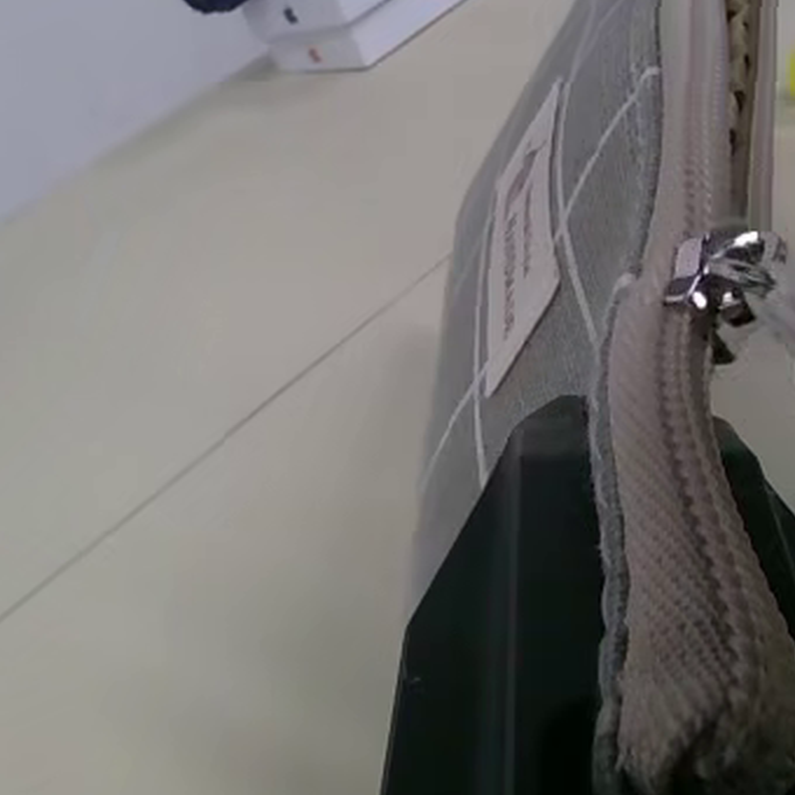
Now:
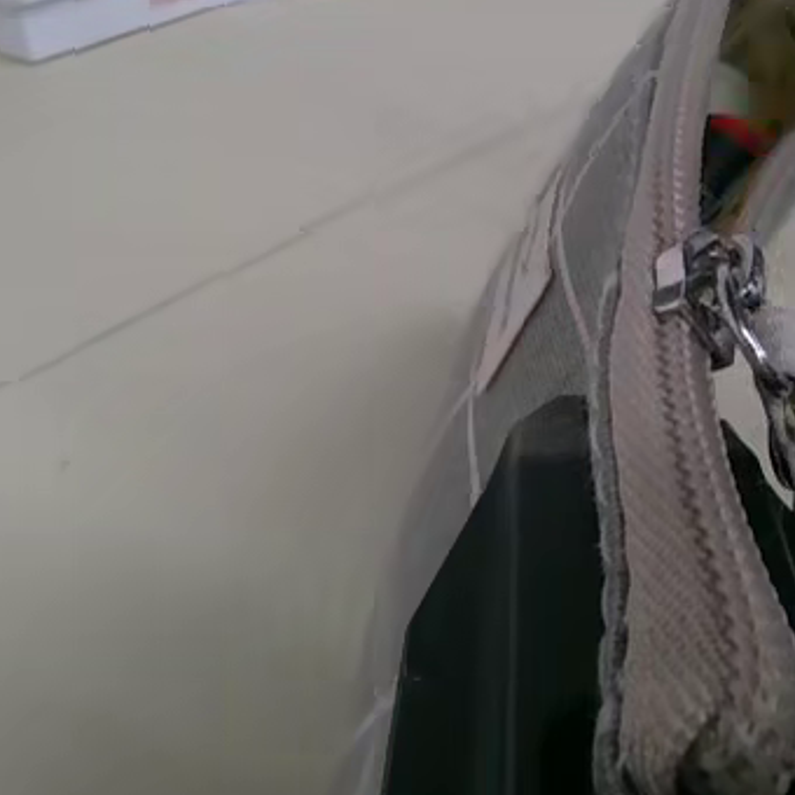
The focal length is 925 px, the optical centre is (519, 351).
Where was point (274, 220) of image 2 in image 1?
hidden
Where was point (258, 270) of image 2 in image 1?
hidden
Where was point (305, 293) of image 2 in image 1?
hidden
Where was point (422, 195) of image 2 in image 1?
hidden
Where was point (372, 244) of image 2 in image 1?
hidden
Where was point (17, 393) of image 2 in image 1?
[424, 293]
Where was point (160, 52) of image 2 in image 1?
[460, 28]
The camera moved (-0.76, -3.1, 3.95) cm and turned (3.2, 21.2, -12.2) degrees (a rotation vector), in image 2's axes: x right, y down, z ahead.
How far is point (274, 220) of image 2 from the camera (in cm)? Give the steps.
Match in image 1: hidden, so can't triangulate
Depth by eye ≈ 30.4 cm
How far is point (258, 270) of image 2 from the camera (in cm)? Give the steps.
Match in image 1: hidden, so can't triangulate
Depth by eye ≈ 27.9 cm
